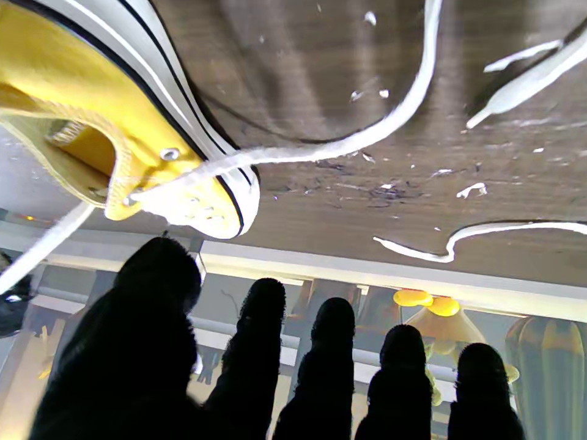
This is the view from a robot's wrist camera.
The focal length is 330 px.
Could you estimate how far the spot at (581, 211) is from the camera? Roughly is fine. It's about 21 cm away.
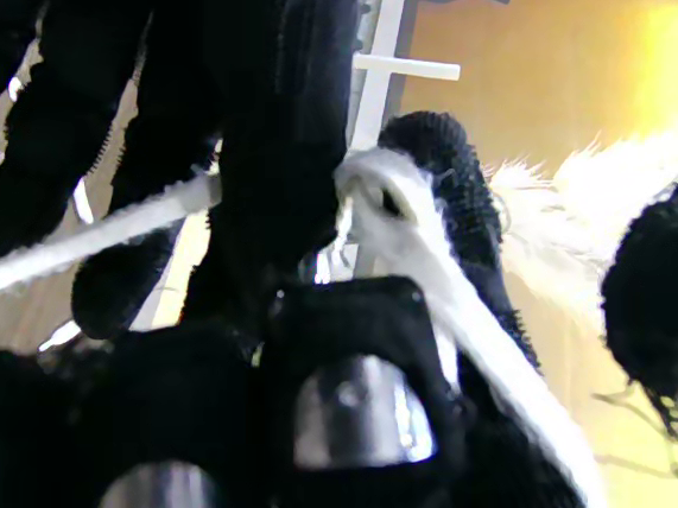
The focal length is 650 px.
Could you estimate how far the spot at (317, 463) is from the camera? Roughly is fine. It's about 6 cm away.
